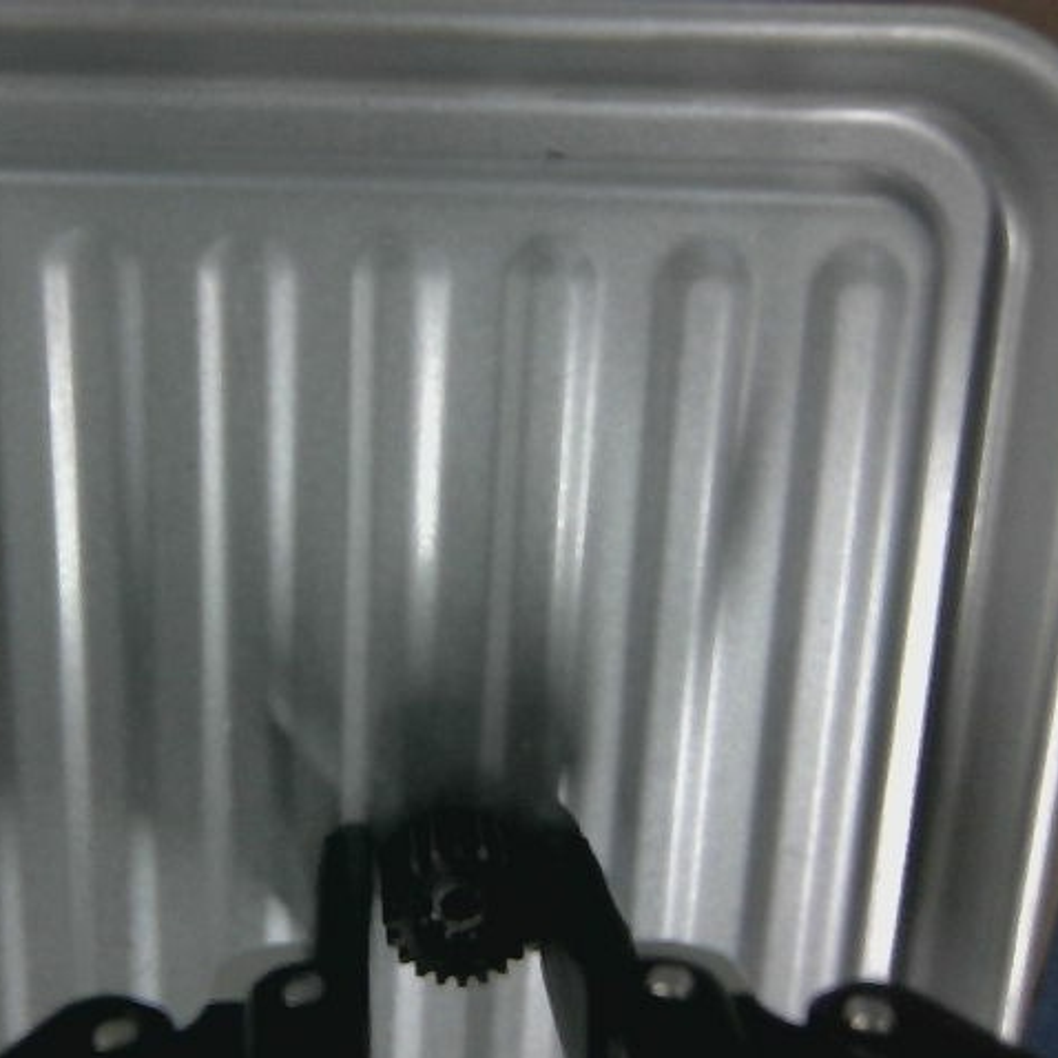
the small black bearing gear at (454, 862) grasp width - 0.8 inches.
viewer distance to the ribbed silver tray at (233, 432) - 5.5 inches.
